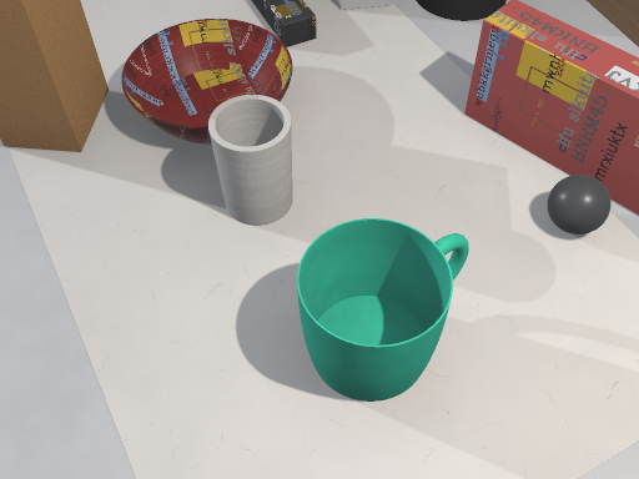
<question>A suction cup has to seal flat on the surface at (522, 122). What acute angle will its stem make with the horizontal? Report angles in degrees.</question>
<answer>Roughly 0 deg</answer>
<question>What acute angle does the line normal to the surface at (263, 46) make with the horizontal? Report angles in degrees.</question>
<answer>Roughly 27 deg</answer>
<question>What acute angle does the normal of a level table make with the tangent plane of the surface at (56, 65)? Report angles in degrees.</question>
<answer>Roughly 0 deg</answer>
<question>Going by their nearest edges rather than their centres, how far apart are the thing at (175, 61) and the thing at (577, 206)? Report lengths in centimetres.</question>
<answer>Roughly 22 centimetres</answer>
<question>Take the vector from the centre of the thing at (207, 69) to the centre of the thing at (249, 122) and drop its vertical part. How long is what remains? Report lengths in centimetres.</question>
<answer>Roughly 12 centimetres</answer>
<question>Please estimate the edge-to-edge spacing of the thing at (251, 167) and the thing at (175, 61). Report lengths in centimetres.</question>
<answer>Roughly 2 centimetres</answer>
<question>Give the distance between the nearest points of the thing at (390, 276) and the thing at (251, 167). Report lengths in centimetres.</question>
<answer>Roughly 8 centimetres</answer>
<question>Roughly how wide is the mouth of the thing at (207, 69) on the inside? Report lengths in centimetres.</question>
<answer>Roughly 13 centimetres</answer>
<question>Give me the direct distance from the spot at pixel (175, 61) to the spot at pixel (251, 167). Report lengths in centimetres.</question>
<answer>Roughly 20 centimetres</answer>
